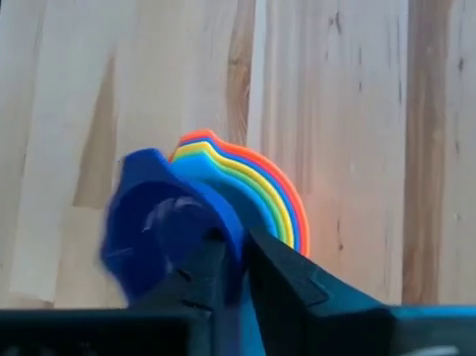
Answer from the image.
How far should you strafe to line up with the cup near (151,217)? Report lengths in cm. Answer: 3.0 centimetres left
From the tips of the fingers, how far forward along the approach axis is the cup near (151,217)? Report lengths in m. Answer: 0.011 metres
